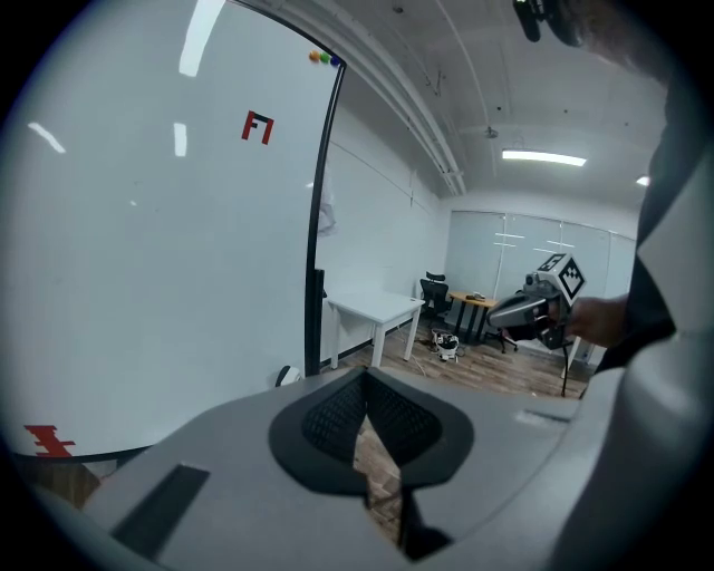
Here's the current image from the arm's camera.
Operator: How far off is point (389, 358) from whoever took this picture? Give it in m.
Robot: about 2.03 m
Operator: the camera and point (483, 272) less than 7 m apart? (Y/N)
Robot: Y
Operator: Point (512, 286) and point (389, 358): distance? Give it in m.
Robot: about 2.86 m
